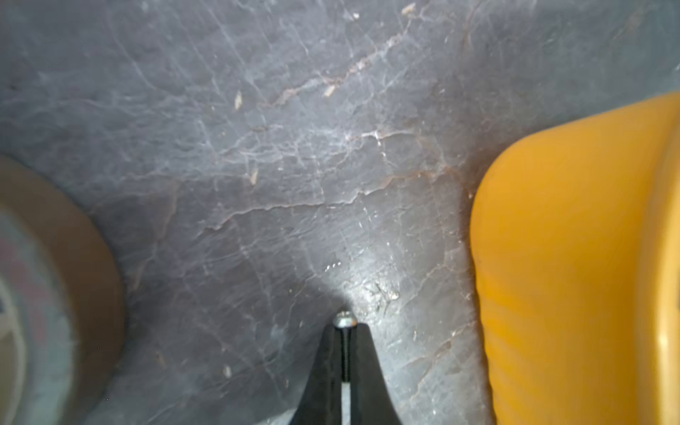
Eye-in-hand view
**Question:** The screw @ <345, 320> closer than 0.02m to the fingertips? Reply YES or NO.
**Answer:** YES.

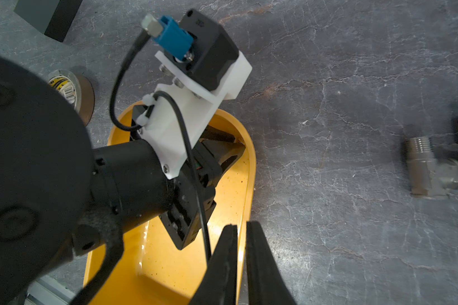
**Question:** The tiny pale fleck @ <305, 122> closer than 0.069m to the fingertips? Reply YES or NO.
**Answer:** NO.

